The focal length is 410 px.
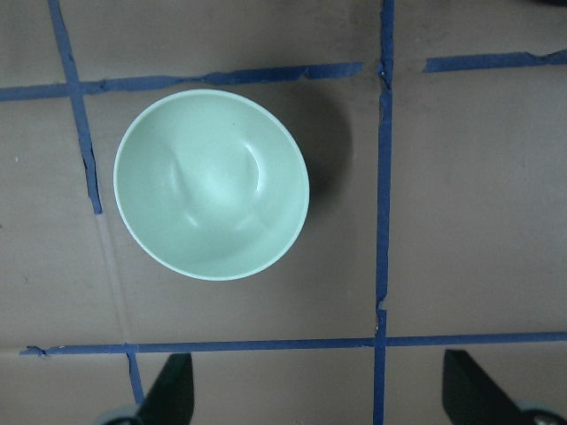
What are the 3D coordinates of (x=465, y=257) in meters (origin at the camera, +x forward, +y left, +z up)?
(0.345, -0.149, -0.040)

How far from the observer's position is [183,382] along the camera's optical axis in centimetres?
13.2

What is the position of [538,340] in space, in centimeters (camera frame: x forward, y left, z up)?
(36.9, -22.6, -11.9)

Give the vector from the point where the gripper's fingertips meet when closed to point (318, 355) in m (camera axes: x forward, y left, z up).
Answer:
(0.225, -0.017, -0.077)

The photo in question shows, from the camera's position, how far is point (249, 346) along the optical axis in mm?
385

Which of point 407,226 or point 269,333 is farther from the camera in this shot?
point 269,333

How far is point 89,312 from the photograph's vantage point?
38.0 cm

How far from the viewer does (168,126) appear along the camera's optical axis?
298 millimetres

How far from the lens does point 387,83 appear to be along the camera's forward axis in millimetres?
302

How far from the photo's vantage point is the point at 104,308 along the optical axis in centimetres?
37.7

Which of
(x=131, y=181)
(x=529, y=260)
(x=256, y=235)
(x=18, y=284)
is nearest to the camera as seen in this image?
(x=131, y=181)

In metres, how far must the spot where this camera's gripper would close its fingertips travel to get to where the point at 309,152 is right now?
0.194

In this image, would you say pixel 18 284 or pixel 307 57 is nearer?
pixel 307 57

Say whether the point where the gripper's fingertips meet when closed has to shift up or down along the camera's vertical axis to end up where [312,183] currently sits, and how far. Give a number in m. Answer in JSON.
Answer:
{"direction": "up", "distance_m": 0.081}

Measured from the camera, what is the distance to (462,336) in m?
0.371

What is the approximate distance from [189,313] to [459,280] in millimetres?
242

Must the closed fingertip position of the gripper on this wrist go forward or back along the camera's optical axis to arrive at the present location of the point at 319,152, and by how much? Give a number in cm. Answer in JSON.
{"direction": "forward", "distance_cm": 16.2}

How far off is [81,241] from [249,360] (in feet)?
0.616

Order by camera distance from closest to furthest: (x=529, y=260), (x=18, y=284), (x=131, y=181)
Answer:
1. (x=131, y=181)
2. (x=529, y=260)
3. (x=18, y=284)

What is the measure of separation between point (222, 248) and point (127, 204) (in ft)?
0.257

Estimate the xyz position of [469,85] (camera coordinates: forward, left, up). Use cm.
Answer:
(30.0, -13.2, 9.1)

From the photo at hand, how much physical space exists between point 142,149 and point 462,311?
0.982 ft

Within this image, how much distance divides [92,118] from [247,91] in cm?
12.4

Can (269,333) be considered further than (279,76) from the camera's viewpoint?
Yes

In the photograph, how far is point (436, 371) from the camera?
0.385m

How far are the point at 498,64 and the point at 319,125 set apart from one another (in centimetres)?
13.5

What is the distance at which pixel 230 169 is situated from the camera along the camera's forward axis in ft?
1.072
